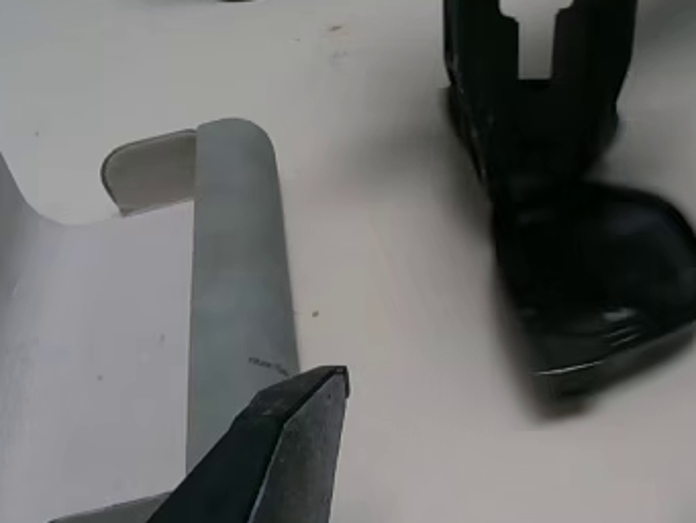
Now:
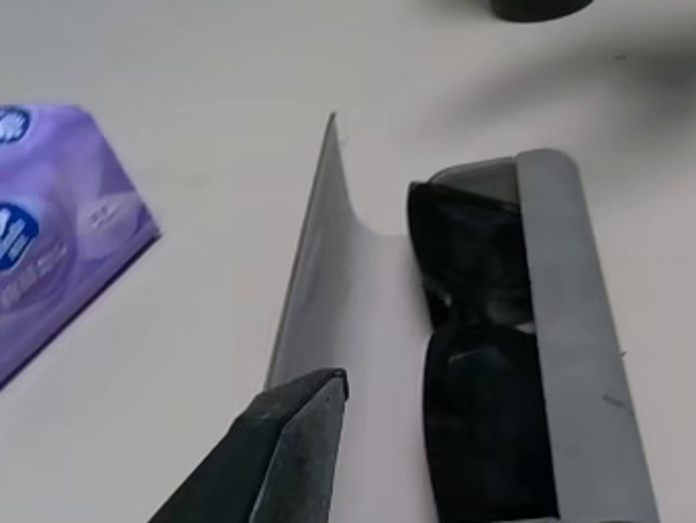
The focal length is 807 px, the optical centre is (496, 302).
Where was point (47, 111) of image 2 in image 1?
out of view
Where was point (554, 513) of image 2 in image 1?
hidden
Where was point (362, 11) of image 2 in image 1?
out of view
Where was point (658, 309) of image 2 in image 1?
[344, 270]
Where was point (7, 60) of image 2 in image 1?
out of view
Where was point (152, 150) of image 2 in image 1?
out of view
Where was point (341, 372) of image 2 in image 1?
on the gripper
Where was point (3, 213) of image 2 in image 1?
out of view
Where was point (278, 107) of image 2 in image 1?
out of view
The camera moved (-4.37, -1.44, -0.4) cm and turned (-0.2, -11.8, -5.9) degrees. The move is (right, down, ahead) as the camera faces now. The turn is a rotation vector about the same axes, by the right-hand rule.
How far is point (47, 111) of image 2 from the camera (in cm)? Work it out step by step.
Same point in image 1: out of view, so can't triangulate
Estimated depth: about 29.5 cm
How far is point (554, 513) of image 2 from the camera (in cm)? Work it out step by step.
Same point in image 1: hidden, so can't triangulate
Estimated depth: about 18.0 cm
